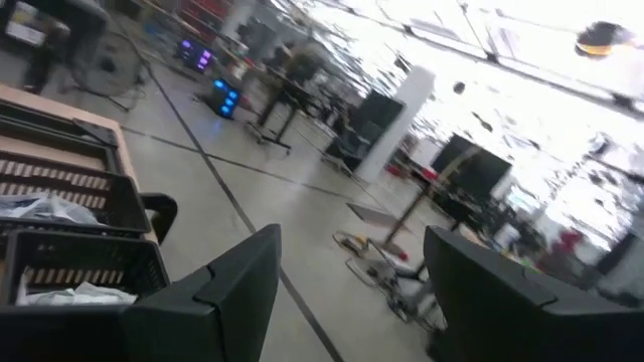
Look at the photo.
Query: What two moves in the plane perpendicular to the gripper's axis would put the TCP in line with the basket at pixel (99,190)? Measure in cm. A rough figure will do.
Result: 28 cm to the left; 9 cm down
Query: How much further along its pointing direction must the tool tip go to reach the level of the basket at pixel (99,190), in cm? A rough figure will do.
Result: 27 cm
